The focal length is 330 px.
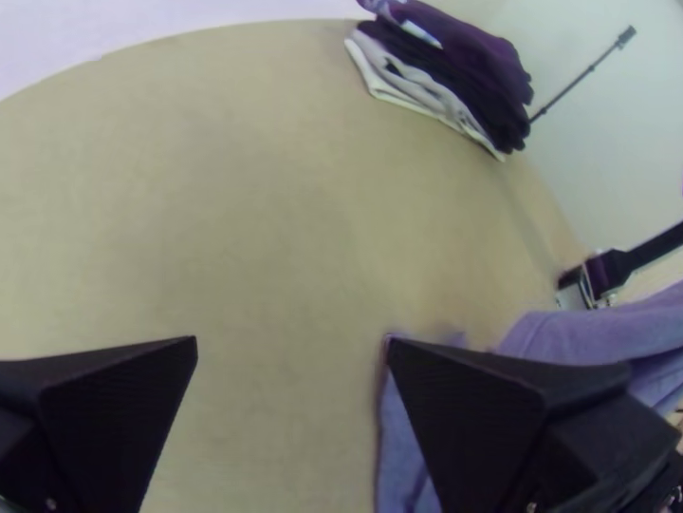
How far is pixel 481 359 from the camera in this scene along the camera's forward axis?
71 mm

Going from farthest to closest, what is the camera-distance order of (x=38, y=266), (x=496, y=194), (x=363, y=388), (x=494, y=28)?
1. (x=494, y=28)
2. (x=496, y=194)
3. (x=363, y=388)
4. (x=38, y=266)

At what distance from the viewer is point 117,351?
6.3 centimetres

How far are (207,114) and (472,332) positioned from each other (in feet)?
1.225

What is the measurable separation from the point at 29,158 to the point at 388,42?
18.03 inches

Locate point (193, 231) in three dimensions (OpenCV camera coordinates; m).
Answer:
(-0.118, -0.021, 0.242)

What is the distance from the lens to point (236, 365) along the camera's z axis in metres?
0.220

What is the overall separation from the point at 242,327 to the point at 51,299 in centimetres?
15.1

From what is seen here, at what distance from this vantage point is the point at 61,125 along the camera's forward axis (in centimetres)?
20.9

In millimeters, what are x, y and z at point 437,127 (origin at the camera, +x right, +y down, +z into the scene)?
(164, -209, 495)

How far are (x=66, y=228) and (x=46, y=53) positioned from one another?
0.947 ft

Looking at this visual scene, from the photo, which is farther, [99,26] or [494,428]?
[99,26]

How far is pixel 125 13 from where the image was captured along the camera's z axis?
0.984 ft

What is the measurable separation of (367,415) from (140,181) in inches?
10.88

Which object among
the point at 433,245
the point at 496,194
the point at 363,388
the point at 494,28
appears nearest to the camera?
the point at 363,388

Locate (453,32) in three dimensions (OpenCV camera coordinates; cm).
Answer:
(17.3, -31.4, 36.7)

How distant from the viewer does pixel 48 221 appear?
0.595 ft

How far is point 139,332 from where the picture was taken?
0.636ft

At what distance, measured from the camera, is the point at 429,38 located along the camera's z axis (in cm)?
37.1

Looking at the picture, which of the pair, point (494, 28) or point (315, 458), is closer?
point (315, 458)

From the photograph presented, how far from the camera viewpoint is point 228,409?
0.204 m

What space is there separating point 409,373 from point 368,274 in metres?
0.214

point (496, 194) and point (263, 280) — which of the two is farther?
point (496, 194)
